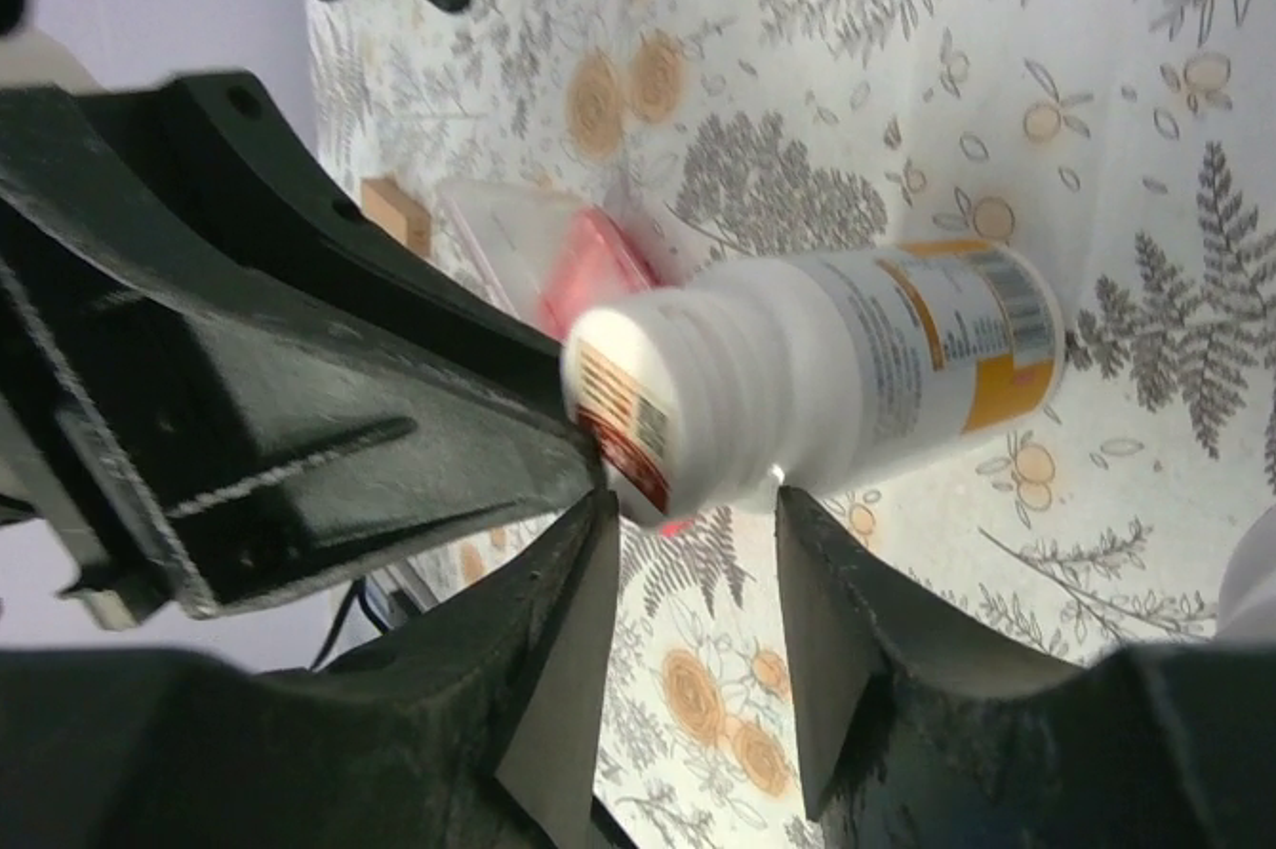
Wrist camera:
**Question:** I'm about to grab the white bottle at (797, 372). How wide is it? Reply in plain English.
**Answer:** 0.044 metres, roughly.

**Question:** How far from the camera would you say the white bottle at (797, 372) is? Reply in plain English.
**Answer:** It's about 0.143 metres away.

